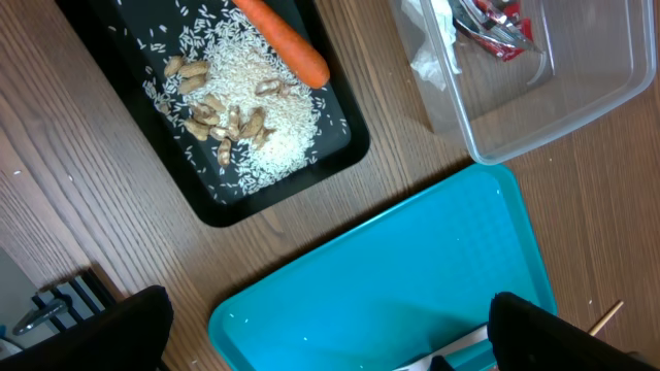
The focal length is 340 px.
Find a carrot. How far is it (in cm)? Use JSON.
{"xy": [301, 57], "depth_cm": 31.0}
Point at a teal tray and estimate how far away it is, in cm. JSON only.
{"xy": [386, 294], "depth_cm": 43.0}
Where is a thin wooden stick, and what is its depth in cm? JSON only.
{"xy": [608, 315], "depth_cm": 51.5}
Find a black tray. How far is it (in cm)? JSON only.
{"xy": [110, 24], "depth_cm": 29.5}
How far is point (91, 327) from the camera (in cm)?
6.7
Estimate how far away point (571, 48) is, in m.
0.359
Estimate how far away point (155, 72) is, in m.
0.312
